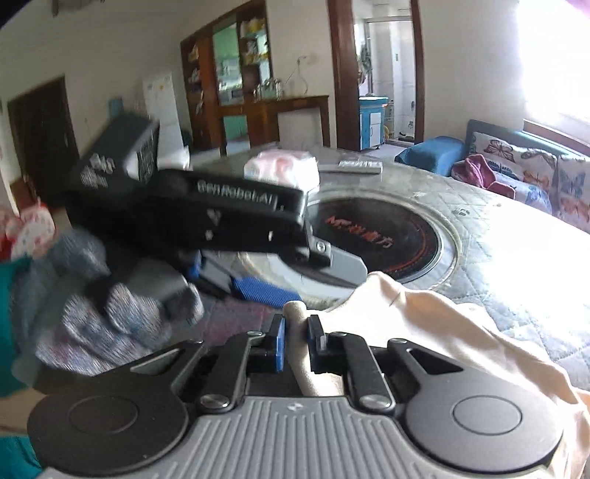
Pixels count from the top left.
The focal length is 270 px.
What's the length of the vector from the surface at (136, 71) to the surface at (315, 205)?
435 cm
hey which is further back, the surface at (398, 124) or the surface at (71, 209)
the surface at (398, 124)
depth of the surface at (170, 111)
323 cm
